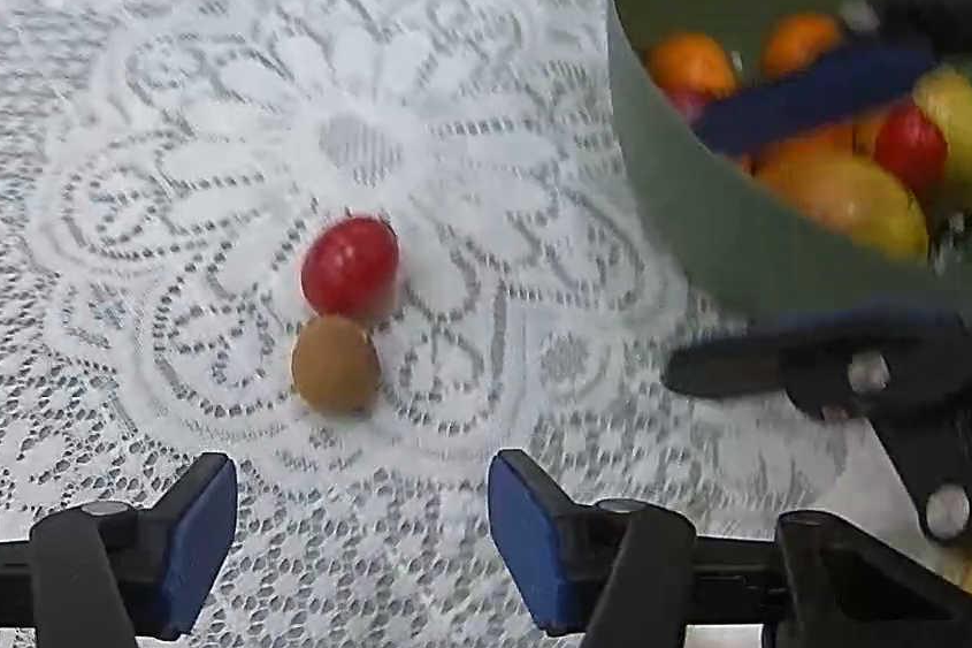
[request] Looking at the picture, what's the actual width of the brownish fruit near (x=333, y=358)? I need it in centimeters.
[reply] 2.6
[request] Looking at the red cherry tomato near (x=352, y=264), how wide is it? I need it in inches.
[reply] 1.2
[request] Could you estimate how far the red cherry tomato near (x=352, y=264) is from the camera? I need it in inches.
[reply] 10.5
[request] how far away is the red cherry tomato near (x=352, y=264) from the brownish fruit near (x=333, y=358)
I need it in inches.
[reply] 1.3
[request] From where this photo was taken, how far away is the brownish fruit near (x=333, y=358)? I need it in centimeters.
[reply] 25.1
